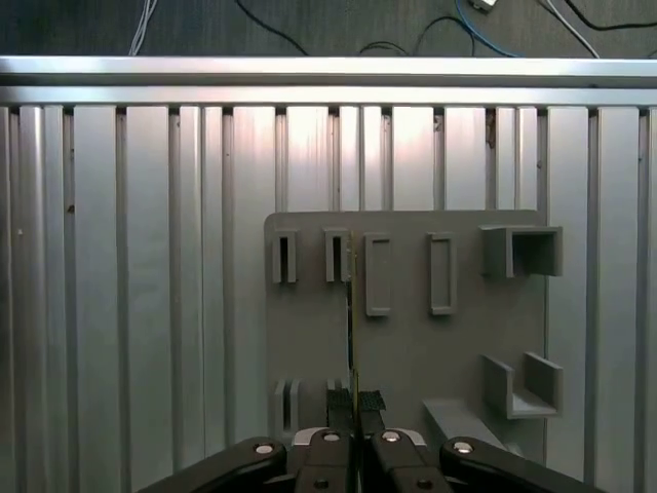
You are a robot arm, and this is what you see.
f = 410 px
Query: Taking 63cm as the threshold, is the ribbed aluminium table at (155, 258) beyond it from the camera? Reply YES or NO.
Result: NO
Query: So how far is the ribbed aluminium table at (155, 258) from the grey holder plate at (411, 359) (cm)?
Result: 20.5cm or so.
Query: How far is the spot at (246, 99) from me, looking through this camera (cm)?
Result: That's 30.3cm.
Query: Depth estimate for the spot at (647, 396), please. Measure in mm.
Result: It's about 312mm away.
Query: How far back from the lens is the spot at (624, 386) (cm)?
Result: The camera is 31.1cm from the spot at (624, 386).
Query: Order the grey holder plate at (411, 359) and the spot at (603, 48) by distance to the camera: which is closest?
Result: The grey holder plate at (411, 359) is closer to the camera.
